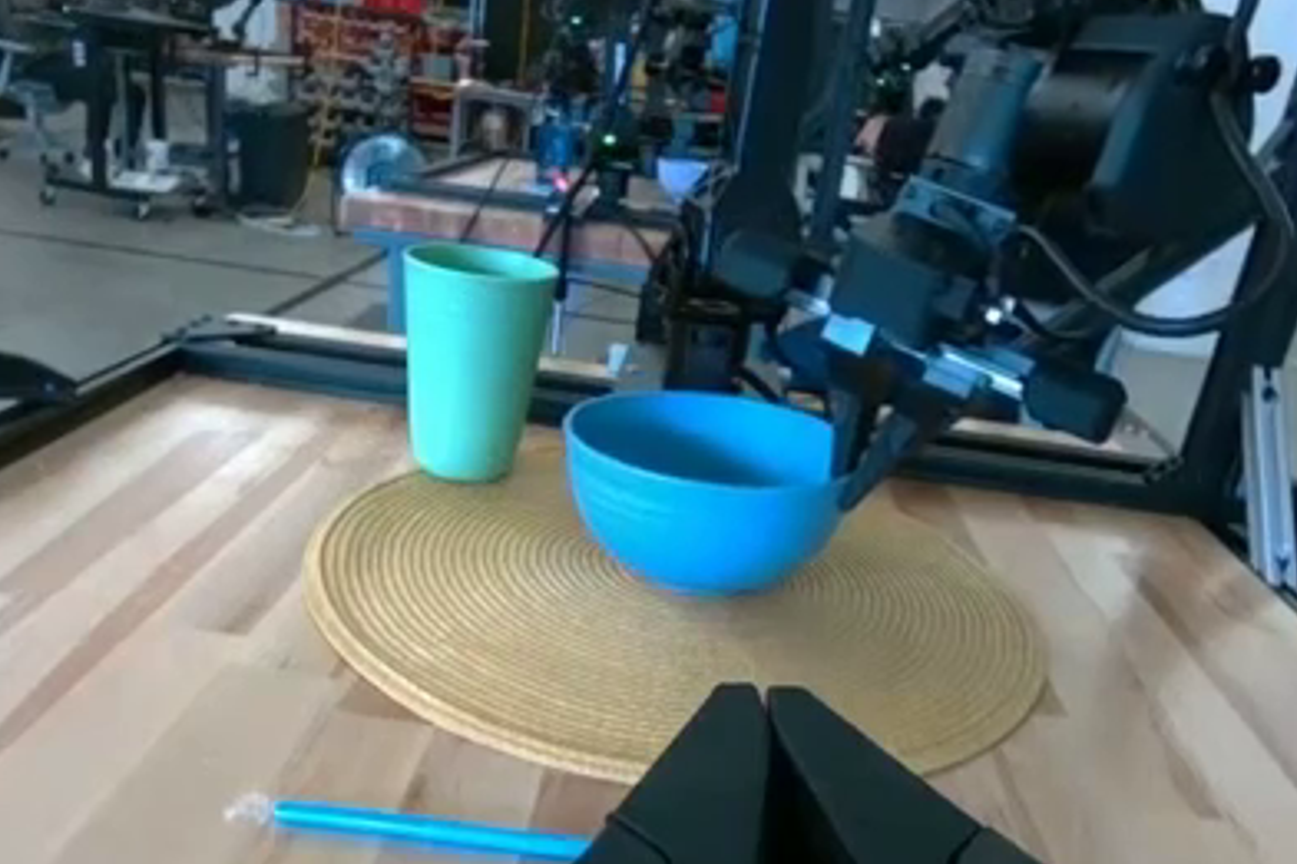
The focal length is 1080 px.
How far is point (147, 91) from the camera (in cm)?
448.9
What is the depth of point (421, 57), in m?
4.353
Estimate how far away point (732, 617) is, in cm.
52.6
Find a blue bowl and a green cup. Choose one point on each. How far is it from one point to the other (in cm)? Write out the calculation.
Blue bowl: at (706, 488), depth ≈ 48.7 cm
Green cup: at (478, 286), depth ≈ 57.8 cm
Gap across the image ≈ 16.7 cm
Depth gap = 57.8 - 48.7 = 9.1 cm
Total distance = sqrt(gap across the image^2 + depth gap^2) = sqrt(16.7^2 + 9.1^2) = 19.0 cm
